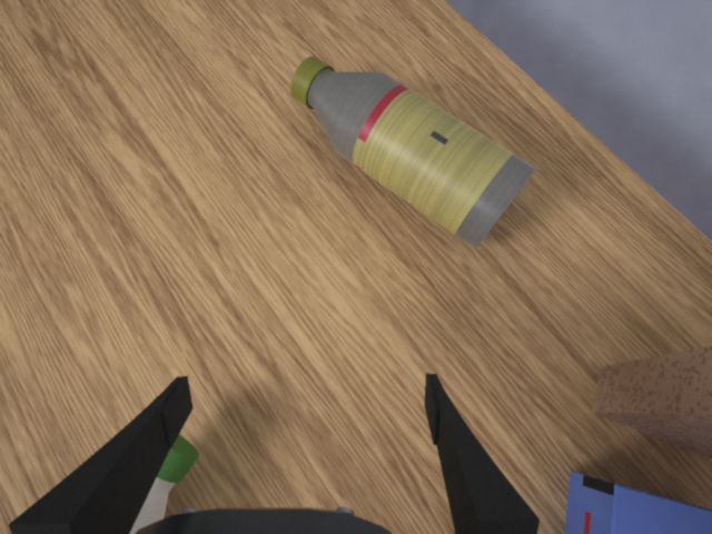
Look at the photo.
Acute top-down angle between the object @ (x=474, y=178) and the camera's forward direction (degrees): 50°
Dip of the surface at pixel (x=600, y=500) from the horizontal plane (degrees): 90°
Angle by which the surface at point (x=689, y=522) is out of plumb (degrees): 90°
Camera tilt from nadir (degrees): 18°
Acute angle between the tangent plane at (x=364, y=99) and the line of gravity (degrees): 75°
